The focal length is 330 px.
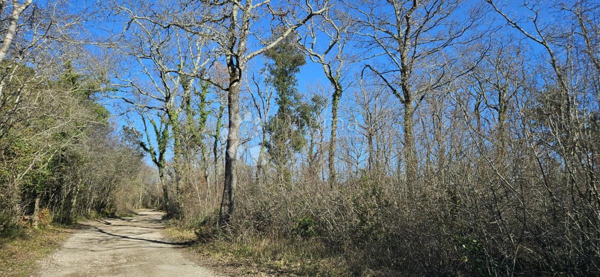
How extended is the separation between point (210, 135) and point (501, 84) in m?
18.7

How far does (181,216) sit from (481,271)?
14.9 meters

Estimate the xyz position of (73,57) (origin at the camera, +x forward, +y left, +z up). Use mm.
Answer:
(8734, 5929, 2129)

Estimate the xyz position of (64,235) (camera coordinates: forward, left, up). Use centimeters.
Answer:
(1305, 923, -379)

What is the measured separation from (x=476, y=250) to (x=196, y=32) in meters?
8.50

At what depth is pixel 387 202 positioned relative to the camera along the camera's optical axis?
282 inches

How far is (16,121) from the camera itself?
779 centimetres

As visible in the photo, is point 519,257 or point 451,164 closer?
point 519,257

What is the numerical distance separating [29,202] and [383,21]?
1548 cm

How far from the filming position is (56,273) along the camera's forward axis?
21.1ft

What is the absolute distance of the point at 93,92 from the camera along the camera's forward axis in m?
17.2

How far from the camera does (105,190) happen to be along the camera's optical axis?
2738 centimetres

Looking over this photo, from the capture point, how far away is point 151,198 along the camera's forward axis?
59.0 metres

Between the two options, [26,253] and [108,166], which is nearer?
[26,253]

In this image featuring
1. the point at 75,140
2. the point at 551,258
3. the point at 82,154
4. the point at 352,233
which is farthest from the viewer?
the point at 82,154

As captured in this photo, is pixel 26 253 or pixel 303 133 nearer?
pixel 26 253

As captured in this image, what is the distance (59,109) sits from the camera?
8625 mm

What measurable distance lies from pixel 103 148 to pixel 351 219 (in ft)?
60.7

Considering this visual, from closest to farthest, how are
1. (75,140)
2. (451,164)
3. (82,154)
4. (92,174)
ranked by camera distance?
1. (451,164)
2. (75,140)
3. (82,154)
4. (92,174)

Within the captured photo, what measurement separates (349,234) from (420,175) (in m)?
2.17

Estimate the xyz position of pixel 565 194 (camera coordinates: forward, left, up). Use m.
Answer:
(4.04, -3.22, -0.68)

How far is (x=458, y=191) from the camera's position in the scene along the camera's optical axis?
5.25m

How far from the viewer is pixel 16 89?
7.86 metres
